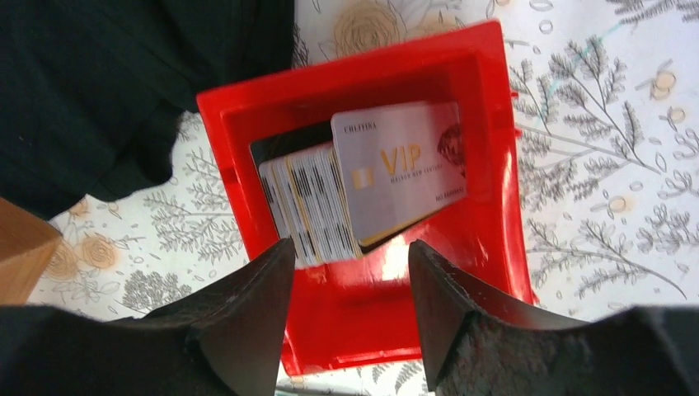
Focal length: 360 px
Left/right offset of the white VIP credit card @ (399, 148) with respect to the end effector, in m? A rough figure will do.
Answer: Right 0.02 m
The white VIP credit card @ (399, 148) is how far from the camera, in m? A rough figure will do.
Answer: 0.17 m
